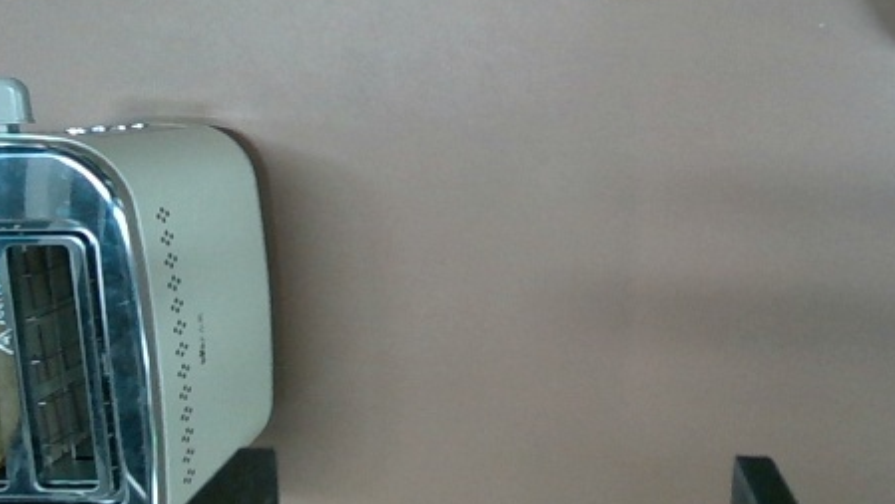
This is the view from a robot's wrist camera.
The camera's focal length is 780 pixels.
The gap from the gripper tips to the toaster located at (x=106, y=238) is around 33.0 cm.
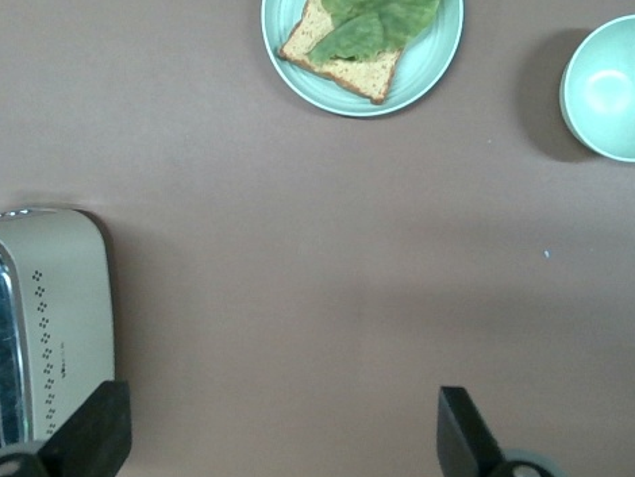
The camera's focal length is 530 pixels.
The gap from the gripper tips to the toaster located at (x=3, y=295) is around 32.6 cm.
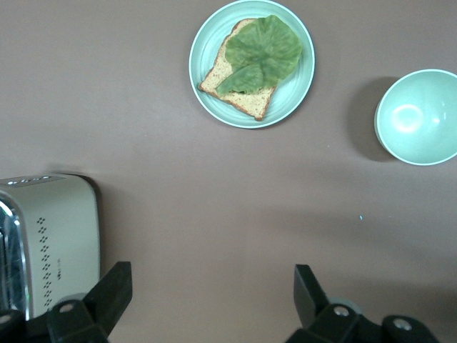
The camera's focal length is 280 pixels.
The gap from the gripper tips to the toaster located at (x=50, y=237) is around 33.3 cm.
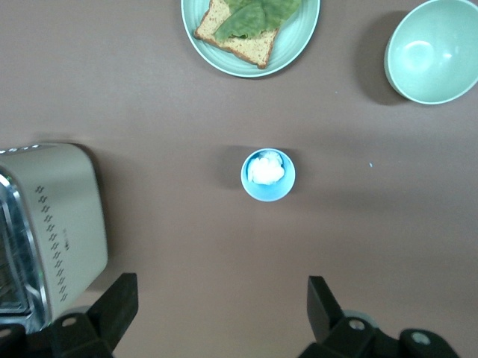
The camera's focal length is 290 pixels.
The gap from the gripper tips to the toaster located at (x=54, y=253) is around 32.5 cm.
